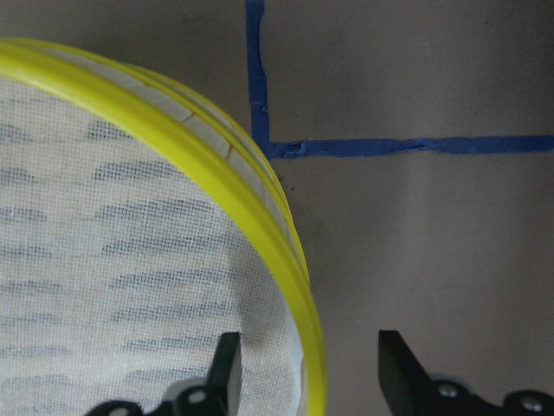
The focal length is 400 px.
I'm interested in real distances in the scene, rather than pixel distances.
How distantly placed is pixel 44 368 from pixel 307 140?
165 mm

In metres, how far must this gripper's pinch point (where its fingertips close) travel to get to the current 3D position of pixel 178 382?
0.055

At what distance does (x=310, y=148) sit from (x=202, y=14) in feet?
0.296

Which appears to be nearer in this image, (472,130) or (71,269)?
(71,269)

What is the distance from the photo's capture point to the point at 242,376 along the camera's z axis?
168 millimetres

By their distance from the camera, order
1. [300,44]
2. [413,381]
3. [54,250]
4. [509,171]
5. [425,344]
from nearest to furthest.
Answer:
[413,381]
[54,250]
[300,44]
[509,171]
[425,344]

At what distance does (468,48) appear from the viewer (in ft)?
0.718

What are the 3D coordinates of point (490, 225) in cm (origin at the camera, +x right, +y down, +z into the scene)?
(13.1, 1.1, 24.9)

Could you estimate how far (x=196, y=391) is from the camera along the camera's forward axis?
11.1 centimetres

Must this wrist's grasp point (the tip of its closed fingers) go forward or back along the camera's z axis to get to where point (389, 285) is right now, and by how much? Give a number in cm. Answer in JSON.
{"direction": "forward", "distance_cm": 9.7}

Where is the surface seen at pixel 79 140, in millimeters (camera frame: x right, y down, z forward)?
(-68, -23, 137)

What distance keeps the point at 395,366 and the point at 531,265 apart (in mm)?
177

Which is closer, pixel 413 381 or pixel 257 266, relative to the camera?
pixel 413 381

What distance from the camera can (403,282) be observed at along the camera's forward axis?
0.258 meters

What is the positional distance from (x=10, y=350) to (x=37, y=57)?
4.72 inches

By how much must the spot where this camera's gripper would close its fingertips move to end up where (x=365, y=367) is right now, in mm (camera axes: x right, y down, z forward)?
(47, 51, 114)

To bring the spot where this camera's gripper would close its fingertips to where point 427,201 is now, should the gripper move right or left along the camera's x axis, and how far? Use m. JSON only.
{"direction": "right", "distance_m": 0.078}

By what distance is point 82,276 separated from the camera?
5.95 inches

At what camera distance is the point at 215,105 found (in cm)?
22.0

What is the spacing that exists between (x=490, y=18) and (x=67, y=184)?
0.730 feet

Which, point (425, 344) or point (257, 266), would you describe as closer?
point (257, 266)

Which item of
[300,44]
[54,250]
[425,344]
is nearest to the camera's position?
[54,250]

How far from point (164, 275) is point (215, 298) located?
21mm

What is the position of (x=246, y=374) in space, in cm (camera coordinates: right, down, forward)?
(-1.3, 6.9, 16.6)

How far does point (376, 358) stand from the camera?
273mm

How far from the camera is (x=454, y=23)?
21.5 centimetres

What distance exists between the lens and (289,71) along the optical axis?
217mm
